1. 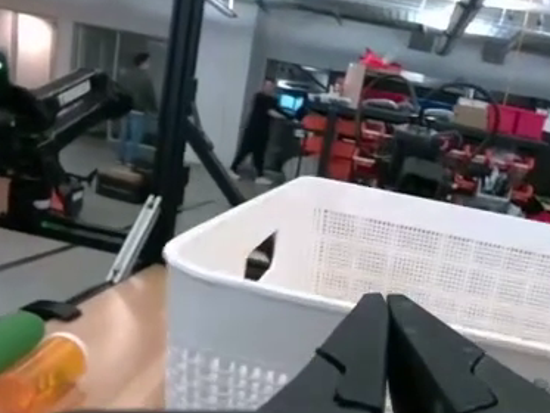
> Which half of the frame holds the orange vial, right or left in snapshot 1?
Left.
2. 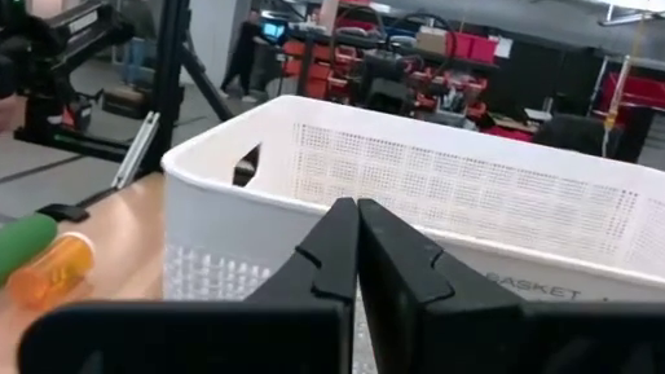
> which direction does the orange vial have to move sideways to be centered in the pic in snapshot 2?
Right.
